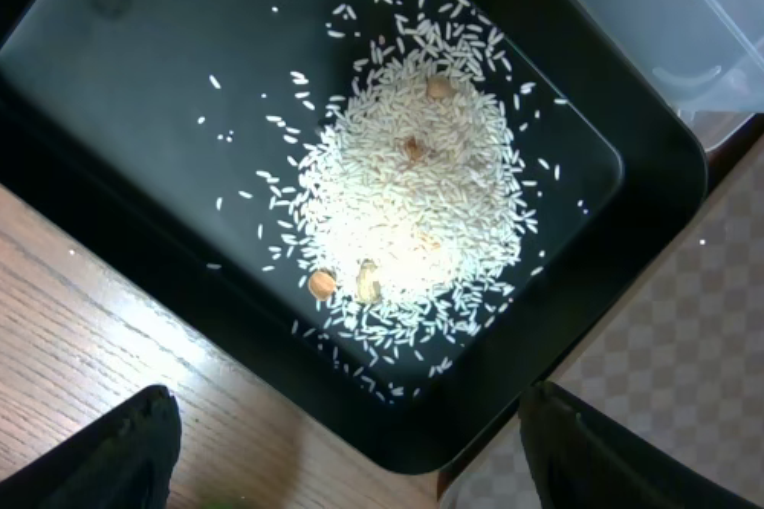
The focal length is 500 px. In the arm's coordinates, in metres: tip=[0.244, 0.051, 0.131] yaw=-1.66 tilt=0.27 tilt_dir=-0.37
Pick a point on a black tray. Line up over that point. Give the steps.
Black tray: pixel (3, 95)
Where the gripper would land: (321, 248)
Error right in the picture ≈ -0.137 m
Error up in the picture ≈ 0.068 m
Picture right, in the arm's axes = (cos(yaw), sin(yaw)) = (cos(-1.66), sin(-1.66)) = (-0.089, -0.996)
Picture up, in the arm's axes = (-sin(yaw), cos(yaw)) = (0.996, -0.089)
Move = error right × picture right + error up × picture up = -0.137 × (-0.089, -0.996) + 0.068 × (0.996, -0.089) = (0.080, 0.130) m
New position = tip + move = (0.244, 0.051) + (0.080, 0.130) = (0.324, 0.181) m
Length of the move = √(0.080² + 0.130²) = 0.153 m
Lined up already (within 0.02 m)? 0.153 ≥ 0.02, so no
